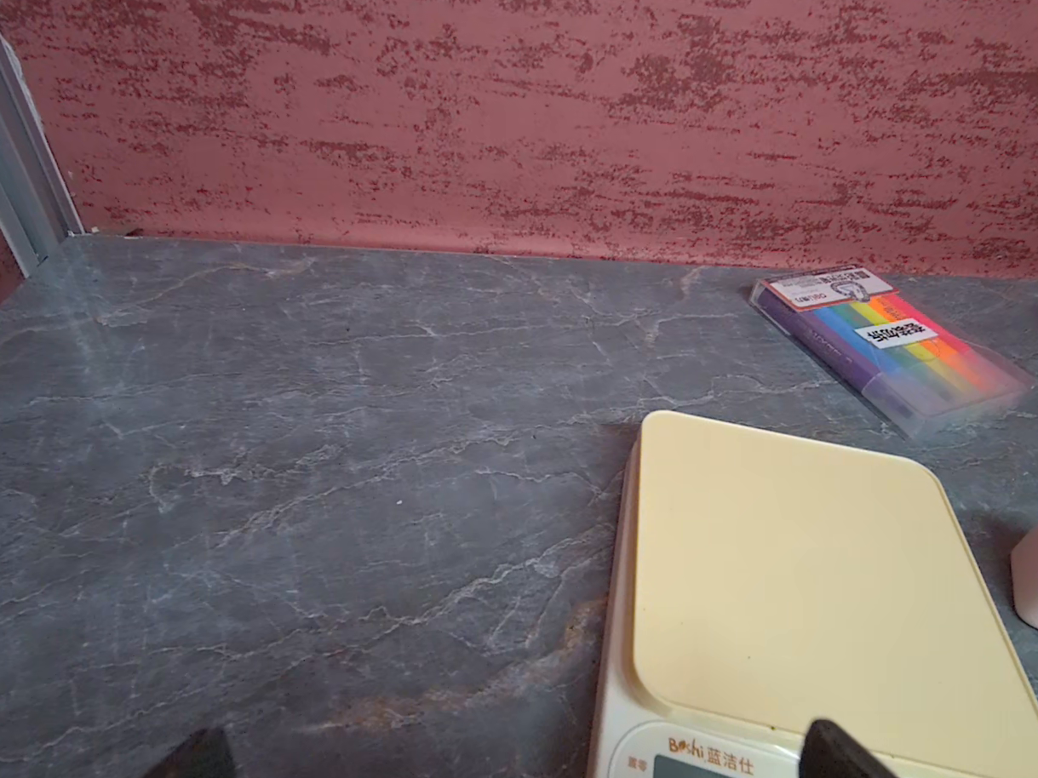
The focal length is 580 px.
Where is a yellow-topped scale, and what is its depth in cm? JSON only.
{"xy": [809, 574], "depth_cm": 20.3}
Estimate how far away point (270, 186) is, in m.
0.413
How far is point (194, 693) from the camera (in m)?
0.191
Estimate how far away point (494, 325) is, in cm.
35.3
